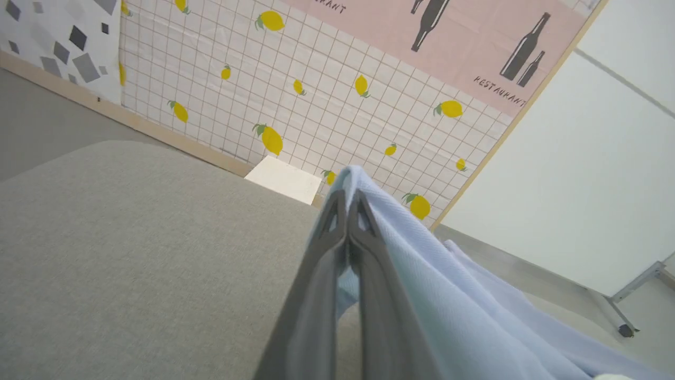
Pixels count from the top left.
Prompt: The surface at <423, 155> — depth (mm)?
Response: The surface at <423, 155> sits about 812 mm away.

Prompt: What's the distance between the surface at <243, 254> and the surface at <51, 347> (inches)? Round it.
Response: Estimated: 6 in.

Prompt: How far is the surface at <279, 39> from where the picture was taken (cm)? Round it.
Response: Depth: 70 cm.

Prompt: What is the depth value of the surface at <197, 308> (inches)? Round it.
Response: It's roughly 9 in from the lens.

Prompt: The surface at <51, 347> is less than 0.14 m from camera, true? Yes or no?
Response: no

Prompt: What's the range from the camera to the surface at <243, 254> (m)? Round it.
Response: It's 0.30 m away.

